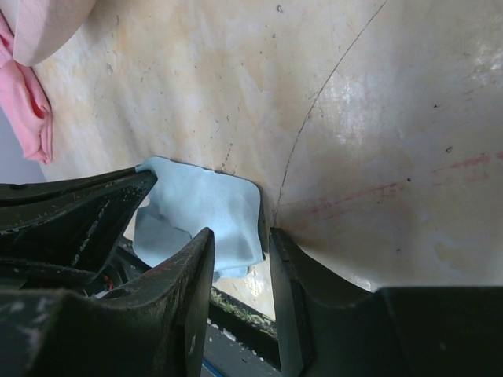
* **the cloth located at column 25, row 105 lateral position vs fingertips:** Left by 27 centimetres
